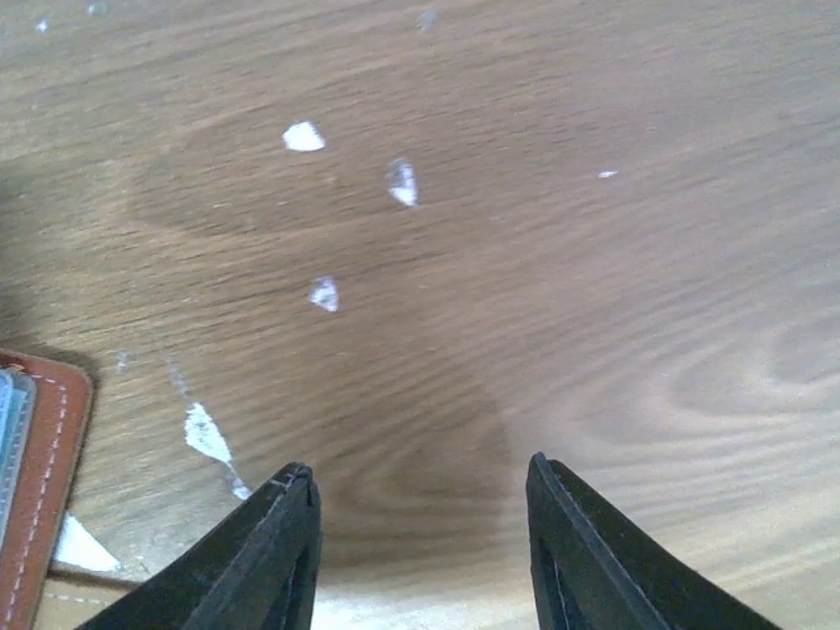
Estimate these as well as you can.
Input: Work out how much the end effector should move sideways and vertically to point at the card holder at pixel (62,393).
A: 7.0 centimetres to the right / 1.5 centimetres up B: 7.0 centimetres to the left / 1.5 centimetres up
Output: B
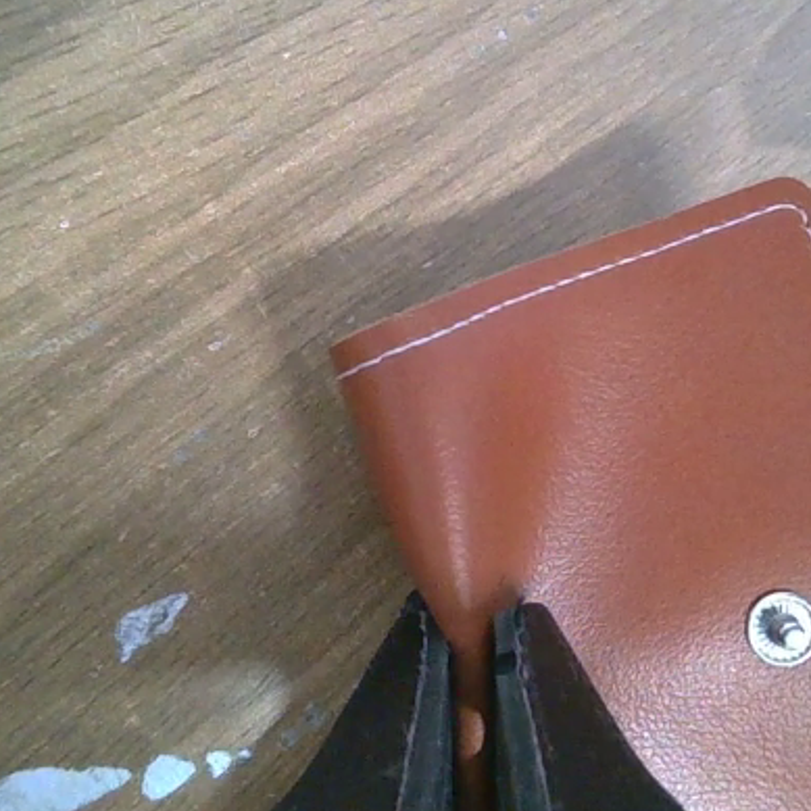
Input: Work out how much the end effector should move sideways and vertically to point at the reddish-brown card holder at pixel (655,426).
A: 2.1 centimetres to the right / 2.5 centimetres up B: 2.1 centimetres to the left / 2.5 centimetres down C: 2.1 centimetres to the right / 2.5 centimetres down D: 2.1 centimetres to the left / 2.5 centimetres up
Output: A
